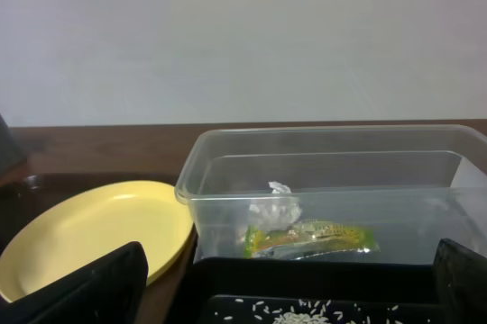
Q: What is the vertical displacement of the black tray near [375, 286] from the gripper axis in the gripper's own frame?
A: Roughly 134 mm down.
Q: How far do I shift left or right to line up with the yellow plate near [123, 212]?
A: Just about 205 mm left.
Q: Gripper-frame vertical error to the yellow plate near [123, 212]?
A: It's 141 mm down in the gripper's frame.
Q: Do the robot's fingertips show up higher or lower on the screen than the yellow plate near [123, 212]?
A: In the camera image, the robot's fingertips appear lower than the yellow plate near [123, 212].
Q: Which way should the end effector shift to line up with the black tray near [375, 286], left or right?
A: The answer is right.
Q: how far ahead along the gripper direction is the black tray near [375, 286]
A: 114 mm in the pointing direction.
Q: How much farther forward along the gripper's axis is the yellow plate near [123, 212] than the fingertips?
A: I'd say 233 mm.
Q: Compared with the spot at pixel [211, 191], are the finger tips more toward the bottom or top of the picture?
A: The finger tips are nearer the bottom of the picture than the spot at pixel [211, 191].
